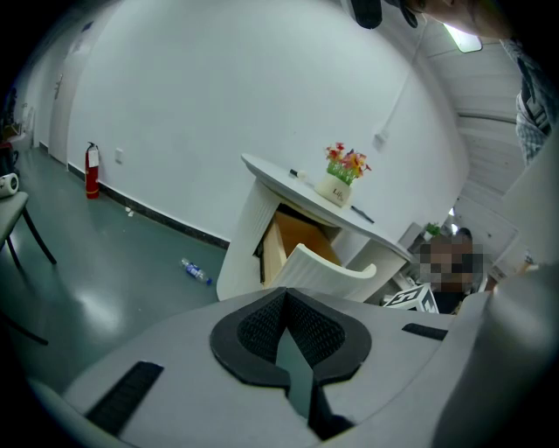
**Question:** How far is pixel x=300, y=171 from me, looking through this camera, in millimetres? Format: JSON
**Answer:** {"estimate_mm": 599}

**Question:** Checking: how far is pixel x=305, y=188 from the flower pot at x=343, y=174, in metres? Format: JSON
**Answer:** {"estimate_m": 0.14}

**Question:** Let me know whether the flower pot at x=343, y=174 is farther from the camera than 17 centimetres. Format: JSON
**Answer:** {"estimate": true}

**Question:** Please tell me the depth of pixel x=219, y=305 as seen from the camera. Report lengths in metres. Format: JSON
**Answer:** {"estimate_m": 0.08}

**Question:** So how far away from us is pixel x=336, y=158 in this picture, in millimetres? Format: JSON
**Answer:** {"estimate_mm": 394}

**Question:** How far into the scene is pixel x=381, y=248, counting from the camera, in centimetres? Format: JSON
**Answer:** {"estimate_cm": 70}

